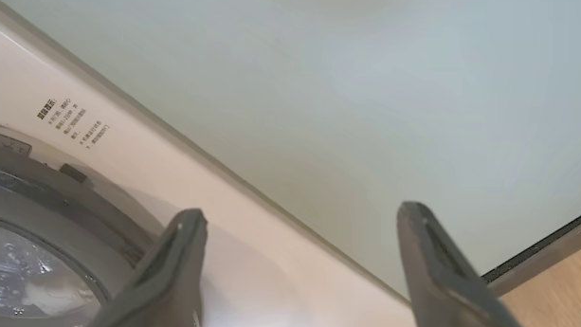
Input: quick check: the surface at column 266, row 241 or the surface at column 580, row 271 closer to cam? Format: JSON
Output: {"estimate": "surface at column 266, row 241"}
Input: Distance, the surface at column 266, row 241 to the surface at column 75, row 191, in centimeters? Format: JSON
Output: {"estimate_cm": 17.8}
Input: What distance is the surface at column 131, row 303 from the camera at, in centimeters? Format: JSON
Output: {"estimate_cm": 7.9}
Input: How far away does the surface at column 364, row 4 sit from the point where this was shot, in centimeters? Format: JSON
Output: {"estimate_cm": 32.9}
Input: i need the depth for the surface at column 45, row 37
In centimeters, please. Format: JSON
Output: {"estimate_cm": 31.9}
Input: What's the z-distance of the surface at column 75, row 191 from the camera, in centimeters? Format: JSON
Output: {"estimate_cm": 36.3}
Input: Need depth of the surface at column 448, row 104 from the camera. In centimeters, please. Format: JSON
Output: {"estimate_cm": 38.5}
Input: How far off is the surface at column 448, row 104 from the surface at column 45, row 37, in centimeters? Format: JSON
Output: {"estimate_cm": 31.0}
